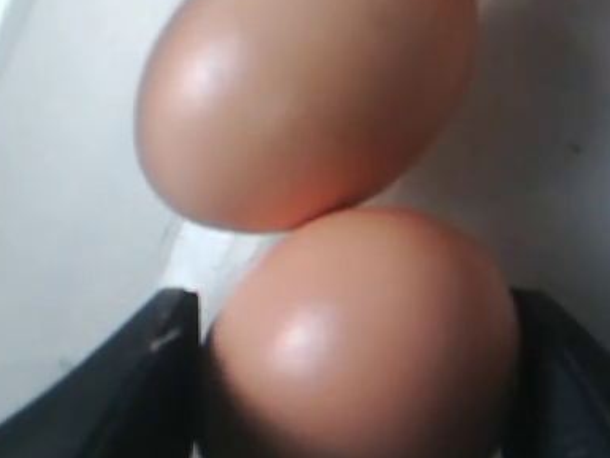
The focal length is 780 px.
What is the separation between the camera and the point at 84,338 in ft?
0.628

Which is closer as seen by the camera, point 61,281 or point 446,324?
point 446,324

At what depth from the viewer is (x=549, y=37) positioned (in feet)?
0.447

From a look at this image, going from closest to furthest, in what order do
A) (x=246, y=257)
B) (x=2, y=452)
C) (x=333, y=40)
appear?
(x=2, y=452) → (x=333, y=40) → (x=246, y=257)

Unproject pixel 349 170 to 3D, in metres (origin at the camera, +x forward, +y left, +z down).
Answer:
(0.110, -0.006, -0.008)

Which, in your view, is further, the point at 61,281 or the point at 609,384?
the point at 61,281

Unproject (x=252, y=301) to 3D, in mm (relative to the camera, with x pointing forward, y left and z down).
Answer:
(105, 7, 9)

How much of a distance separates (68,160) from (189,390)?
0.322 feet

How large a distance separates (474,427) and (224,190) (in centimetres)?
4.6

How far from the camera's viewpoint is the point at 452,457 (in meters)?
0.097

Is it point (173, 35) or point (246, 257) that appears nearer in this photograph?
point (173, 35)

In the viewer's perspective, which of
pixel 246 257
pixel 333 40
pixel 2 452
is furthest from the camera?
pixel 246 257

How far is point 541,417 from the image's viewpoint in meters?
0.100

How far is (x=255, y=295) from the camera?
0.105 m

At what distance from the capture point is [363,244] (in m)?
0.101

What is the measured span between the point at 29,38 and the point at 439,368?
0.484 ft

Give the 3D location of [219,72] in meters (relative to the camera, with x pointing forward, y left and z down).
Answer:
(0.109, 0.012, -0.022)

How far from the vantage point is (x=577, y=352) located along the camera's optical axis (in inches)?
3.78

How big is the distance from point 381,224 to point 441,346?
0.060 ft

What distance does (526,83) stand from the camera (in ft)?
0.455

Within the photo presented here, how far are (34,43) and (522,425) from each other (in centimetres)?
15.0

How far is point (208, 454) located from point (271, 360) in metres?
0.018

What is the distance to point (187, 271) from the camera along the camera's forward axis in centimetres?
17.7
